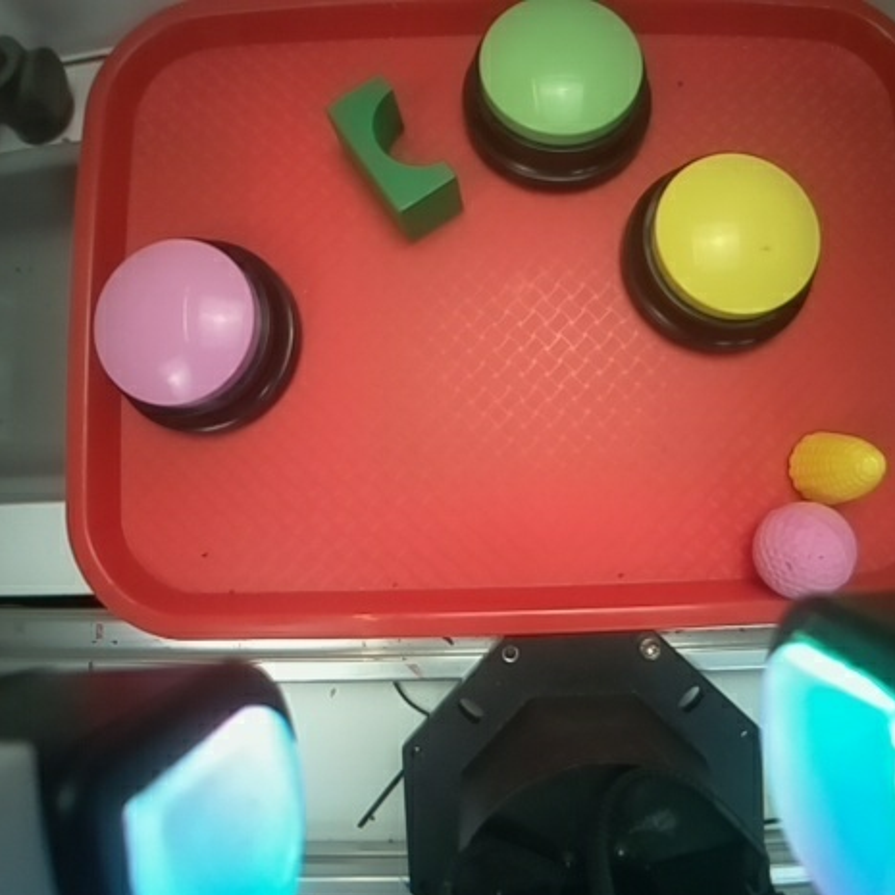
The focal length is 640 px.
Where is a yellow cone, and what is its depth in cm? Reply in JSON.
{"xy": [838, 468], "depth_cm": 25.8}
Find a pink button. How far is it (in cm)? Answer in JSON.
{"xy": [176, 324], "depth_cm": 25.0}
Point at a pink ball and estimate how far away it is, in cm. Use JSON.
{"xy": [803, 549], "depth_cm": 24.9}
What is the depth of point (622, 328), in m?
0.29
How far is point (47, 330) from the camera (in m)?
0.29
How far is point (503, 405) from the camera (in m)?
0.29
